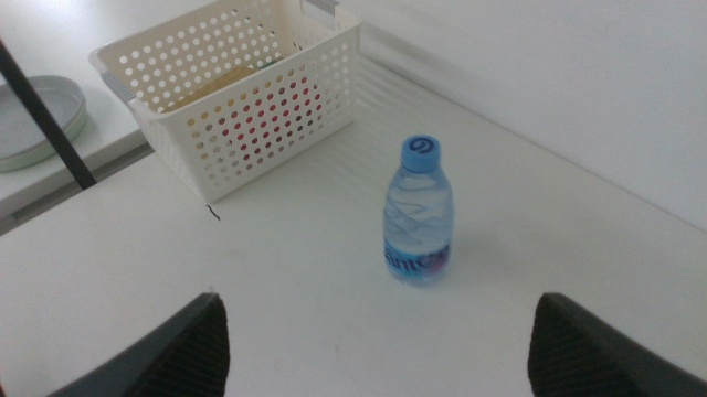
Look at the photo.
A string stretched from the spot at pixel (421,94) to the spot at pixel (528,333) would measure 15.3 inches.
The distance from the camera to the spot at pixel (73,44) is 34.1 inches.
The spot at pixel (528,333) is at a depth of 18.6 inches.
